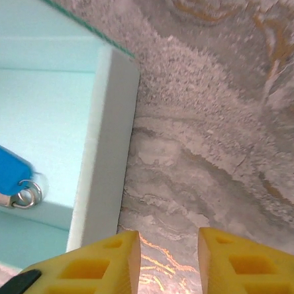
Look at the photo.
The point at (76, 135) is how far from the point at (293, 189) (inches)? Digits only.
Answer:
4.9
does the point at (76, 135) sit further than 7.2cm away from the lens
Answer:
yep
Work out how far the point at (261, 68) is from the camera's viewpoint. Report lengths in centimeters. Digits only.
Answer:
12.6
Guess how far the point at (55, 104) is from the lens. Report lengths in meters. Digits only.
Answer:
0.169
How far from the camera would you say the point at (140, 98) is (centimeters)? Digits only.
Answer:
15.0
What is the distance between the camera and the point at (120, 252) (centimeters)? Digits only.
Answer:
7.4
